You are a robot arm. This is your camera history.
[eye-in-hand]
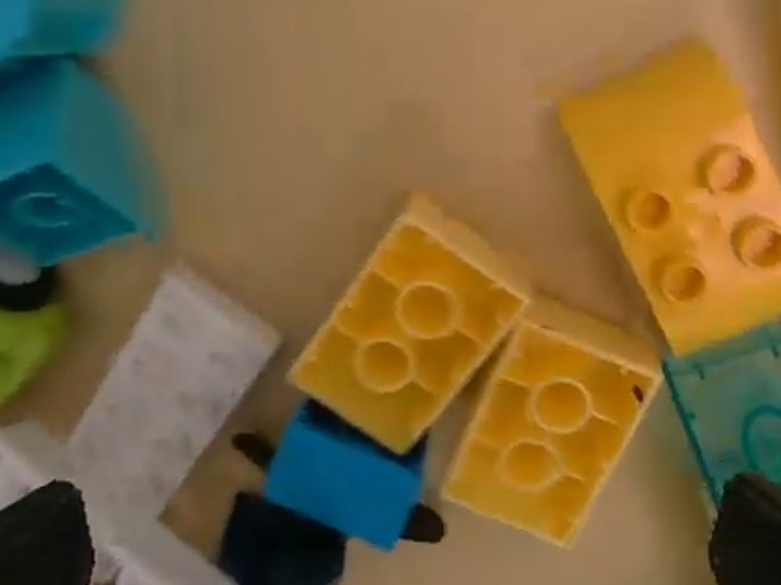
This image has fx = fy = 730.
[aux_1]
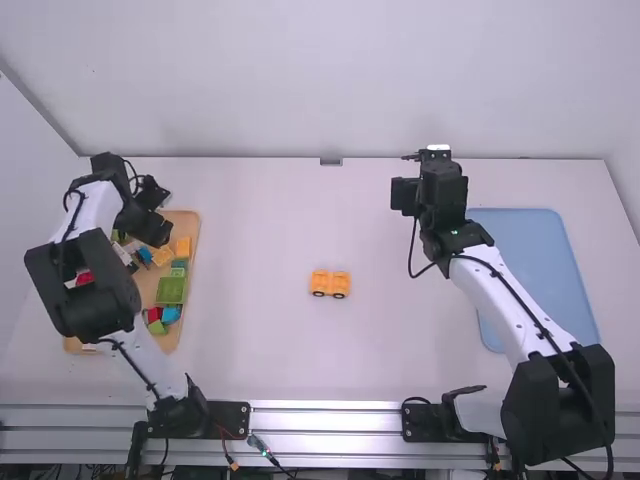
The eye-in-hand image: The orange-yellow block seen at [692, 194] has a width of 0.032 m.
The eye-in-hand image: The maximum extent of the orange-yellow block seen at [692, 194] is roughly 0.060 m.
